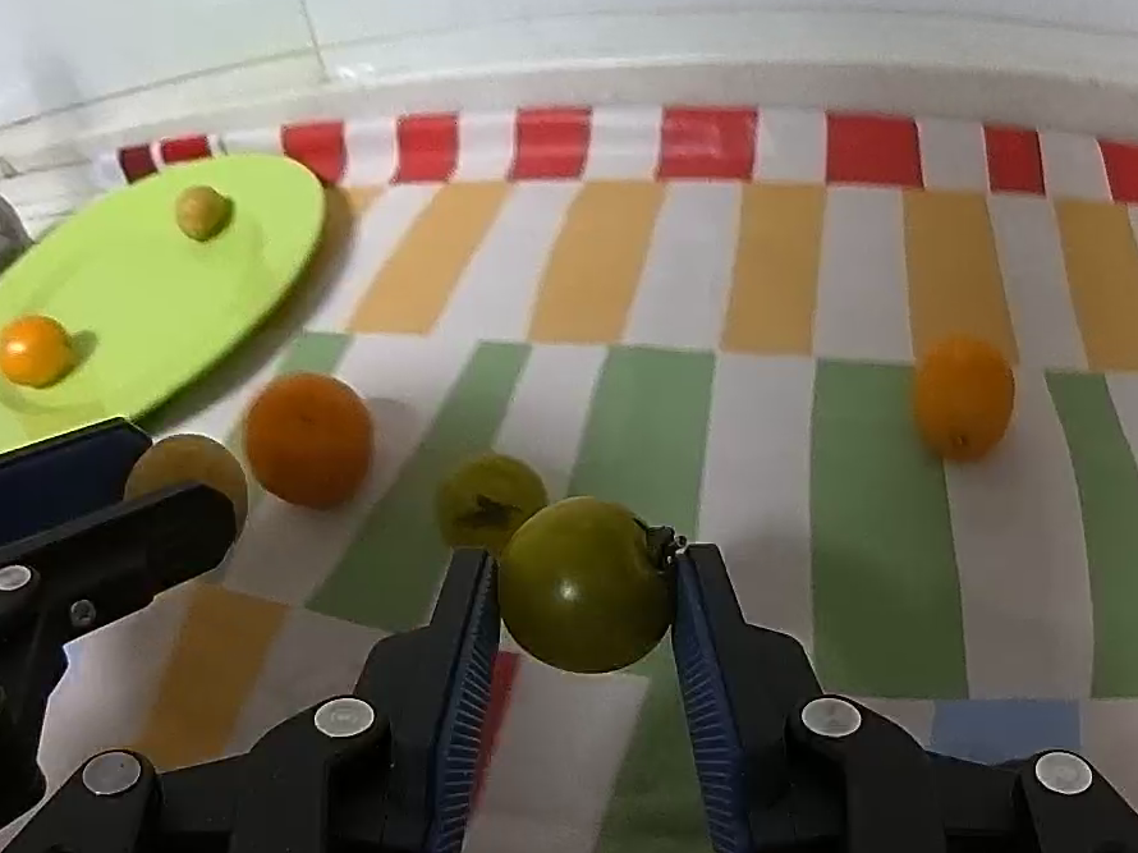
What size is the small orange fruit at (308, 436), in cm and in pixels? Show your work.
True size ≈ 3.9 cm
Endpoints: (308, 374), (308, 507)
Apparent size = 507 - 374 = 133 px
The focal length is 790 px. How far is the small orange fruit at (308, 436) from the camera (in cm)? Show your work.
Depth = focal length * true size / apparent size = 790 * 3.9 / 133 = 23.2 cm
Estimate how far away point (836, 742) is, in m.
0.07
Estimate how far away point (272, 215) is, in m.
0.35
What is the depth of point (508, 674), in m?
0.18
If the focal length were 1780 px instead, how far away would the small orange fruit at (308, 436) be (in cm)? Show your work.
Depth = focal length * true size / apparent size = 1780 * 3.9 / 133 = 52.2 cm
